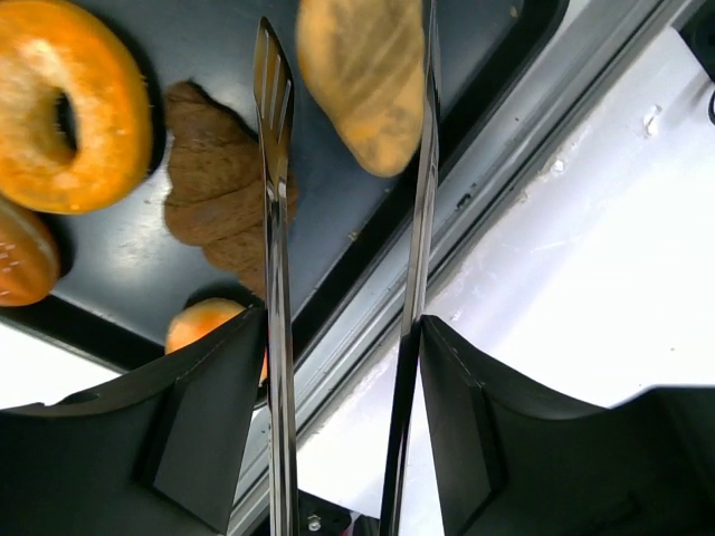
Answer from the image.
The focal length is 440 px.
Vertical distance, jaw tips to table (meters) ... 0.132
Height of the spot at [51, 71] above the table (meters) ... 0.029
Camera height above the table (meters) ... 0.262
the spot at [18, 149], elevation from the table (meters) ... 0.031
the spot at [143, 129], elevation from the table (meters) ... 0.025
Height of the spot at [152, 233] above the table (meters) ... 0.000
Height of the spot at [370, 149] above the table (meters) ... 0.026
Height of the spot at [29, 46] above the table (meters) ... 0.031
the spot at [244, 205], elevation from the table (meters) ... 0.045
